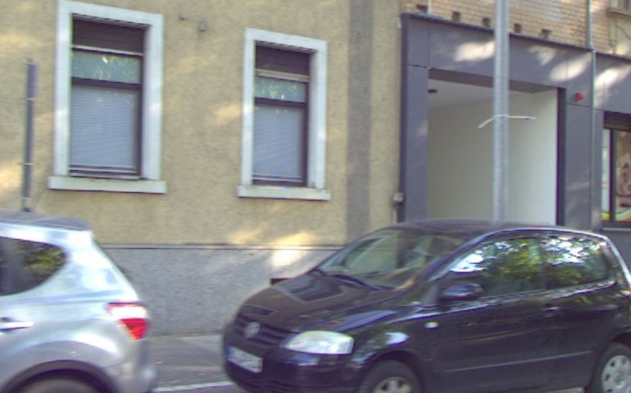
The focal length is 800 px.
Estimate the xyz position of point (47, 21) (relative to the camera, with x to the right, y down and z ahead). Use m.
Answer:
(-3.07, -1.93, 8.93)

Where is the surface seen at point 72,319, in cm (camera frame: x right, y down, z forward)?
(-137, 66, 438)

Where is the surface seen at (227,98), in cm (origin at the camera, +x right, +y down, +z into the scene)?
(-116, -121, 1029)

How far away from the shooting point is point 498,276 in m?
7.13

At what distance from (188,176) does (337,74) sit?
2740mm

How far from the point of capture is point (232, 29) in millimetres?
10386

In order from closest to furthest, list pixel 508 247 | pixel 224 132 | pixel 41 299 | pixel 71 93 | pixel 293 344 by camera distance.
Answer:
pixel 41 299
pixel 293 344
pixel 508 247
pixel 71 93
pixel 224 132

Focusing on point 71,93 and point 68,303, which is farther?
point 71,93

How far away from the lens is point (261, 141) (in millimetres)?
10922

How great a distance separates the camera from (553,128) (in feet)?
45.7

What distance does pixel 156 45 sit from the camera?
971 centimetres

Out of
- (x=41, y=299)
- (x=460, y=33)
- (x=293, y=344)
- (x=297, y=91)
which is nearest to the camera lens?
(x=41, y=299)

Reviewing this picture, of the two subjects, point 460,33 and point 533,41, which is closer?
point 460,33

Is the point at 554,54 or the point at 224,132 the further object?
the point at 554,54

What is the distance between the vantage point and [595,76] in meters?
14.6

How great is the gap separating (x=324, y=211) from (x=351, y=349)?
18.3 ft

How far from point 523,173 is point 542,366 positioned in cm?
807

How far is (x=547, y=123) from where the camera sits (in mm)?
14066

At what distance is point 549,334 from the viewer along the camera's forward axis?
268 inches

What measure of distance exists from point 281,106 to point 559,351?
5536 millimetres

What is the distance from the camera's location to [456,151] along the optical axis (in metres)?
15.7

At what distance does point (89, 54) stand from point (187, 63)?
1219mm

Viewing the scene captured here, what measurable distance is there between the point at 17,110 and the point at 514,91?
9.05 meters
